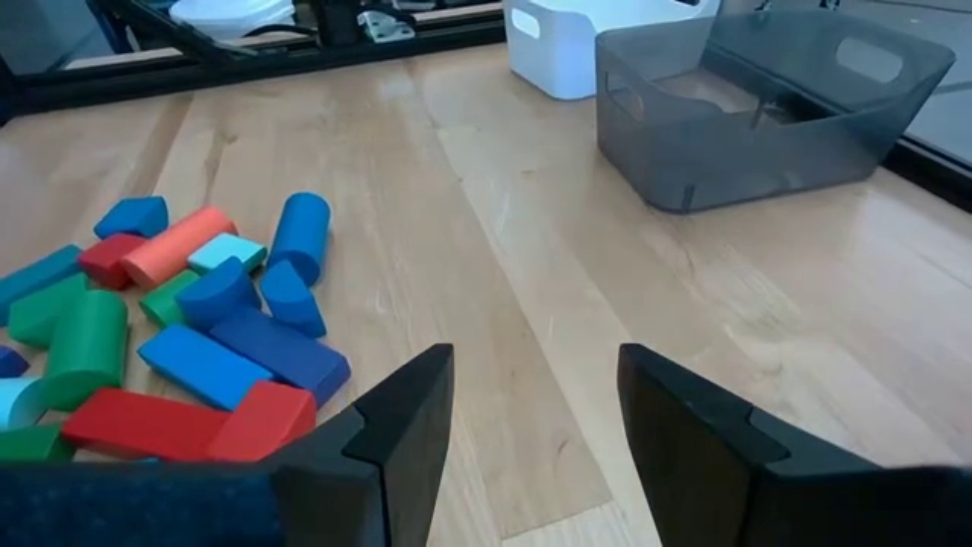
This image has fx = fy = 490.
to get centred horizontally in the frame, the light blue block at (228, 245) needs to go right.
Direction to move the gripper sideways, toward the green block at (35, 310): left.
